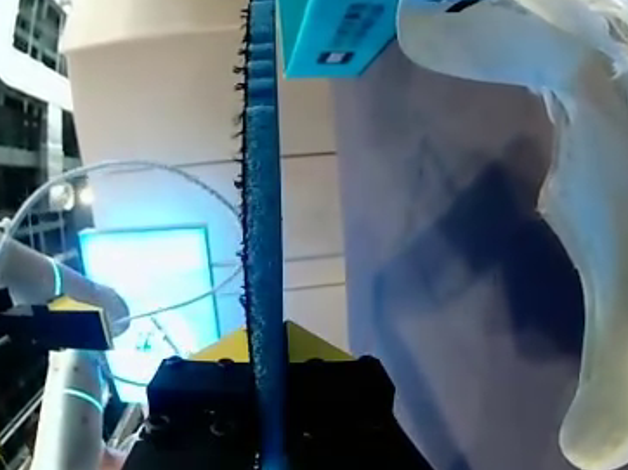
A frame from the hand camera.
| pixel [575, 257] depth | 132mm |
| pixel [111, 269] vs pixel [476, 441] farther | Pixel [111, 269] |
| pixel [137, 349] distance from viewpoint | 1679mm |
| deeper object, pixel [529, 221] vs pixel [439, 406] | Pixel [439, 406] |
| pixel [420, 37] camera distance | 117mm |
